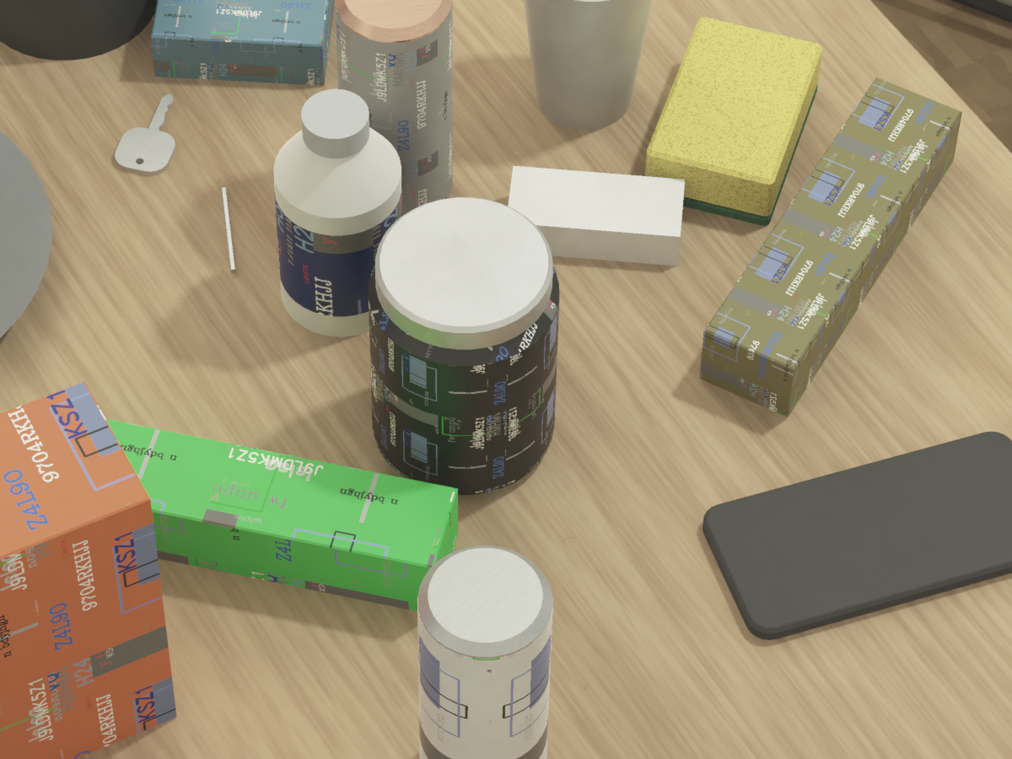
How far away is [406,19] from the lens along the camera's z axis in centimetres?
150.5

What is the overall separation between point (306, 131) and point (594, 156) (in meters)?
0.201

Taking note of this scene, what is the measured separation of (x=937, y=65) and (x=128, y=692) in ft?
4.660

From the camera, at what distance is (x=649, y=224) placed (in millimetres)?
1580

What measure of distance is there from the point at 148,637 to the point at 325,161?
0.790ft

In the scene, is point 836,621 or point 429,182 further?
point 429,182

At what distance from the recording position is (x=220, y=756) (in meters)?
1.422

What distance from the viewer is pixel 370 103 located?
5.042ft

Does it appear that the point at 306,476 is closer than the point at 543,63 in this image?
Yes

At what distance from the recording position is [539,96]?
5.397 feet

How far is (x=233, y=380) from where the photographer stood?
60.89 inches

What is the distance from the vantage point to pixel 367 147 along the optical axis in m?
1.495

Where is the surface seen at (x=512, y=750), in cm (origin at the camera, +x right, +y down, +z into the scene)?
(0.3, 15.0, 135.7)

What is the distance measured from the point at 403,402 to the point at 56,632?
0.202 meters

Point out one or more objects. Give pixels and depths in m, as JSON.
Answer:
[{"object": "key", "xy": [148, 145], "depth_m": 1.632}, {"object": "sponge", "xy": [735, 118], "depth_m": 1.607}]

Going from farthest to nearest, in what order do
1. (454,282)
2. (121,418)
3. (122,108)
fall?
(122,108) → (121,418) → (454,282)

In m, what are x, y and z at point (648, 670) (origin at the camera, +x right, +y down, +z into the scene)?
(0.062, 0.126, 1.451)

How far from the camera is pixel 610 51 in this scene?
1.596 meters
